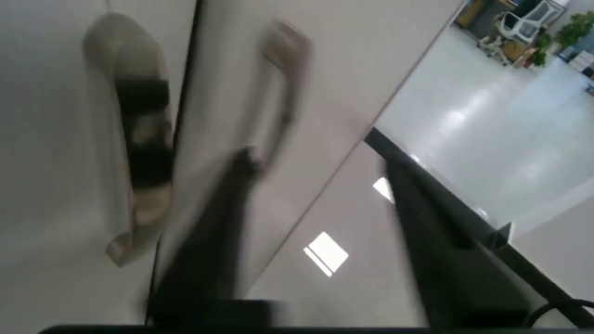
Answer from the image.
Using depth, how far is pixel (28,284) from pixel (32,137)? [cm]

10.6 centimetres

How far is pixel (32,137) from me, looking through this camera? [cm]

11.2 centimetres

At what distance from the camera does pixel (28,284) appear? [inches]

6.6 inches

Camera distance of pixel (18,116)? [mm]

104 millimetres

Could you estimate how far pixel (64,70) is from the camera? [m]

0.103 metres

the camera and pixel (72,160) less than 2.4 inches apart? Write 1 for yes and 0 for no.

0

